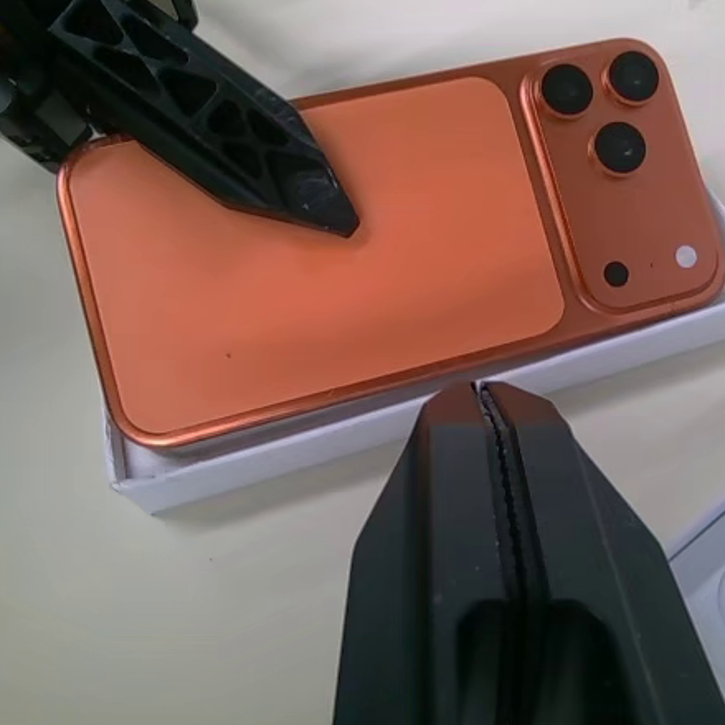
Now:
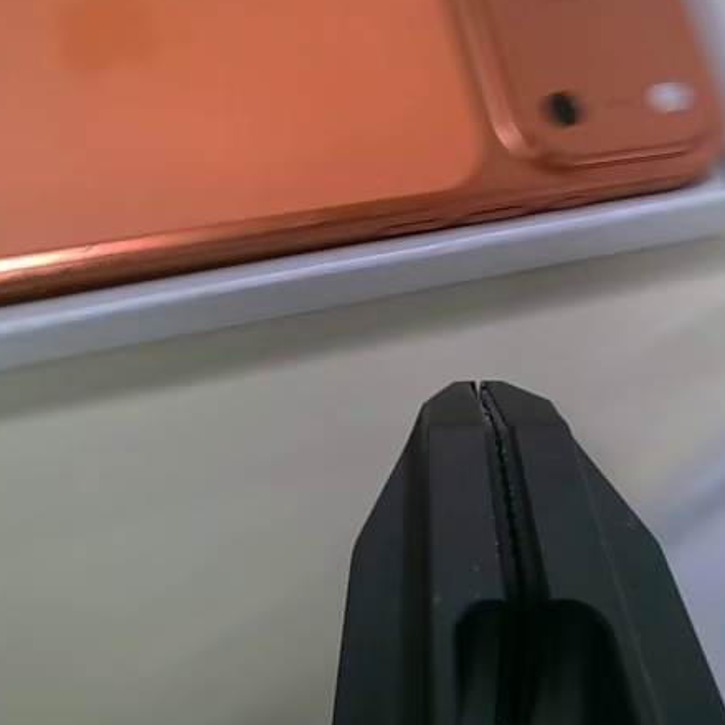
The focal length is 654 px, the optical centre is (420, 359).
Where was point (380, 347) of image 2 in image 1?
hidden
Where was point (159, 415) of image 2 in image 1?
[352, 500]
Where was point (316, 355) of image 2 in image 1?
hidden
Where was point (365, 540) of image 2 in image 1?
on the gripper
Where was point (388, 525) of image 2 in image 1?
on the gripper
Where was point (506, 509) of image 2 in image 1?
on the gripper
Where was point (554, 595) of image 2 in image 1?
on the gripper
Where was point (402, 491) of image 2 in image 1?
on the gripper
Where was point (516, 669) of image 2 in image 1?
on the gripper
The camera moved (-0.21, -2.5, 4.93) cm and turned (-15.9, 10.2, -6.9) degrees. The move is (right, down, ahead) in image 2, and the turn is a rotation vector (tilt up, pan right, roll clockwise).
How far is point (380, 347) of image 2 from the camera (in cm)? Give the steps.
Same point in image 1: hidden, so can't triangulate
Estimated depth ≈ 12.7 cm
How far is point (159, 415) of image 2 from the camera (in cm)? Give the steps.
Same point in image 1: (352, 500)
Lens distortion: small
Without the rotation = (352, 500) rotated by (15.9, -10.2, 6.9) degrees = (227, 302)
Disparity in y = 302 − 415 = -113 px
Pixels from centre = 302 − 359 = -57 px
Depth = (focal length × move down − pixels from centre × move ahead) / disparity = (654 × (-2.5) − (-57) × 4.93) / (-113) = (-1635 − (-281.01)) / (-113) = -1353.99 / (-113) = 12.0 cm
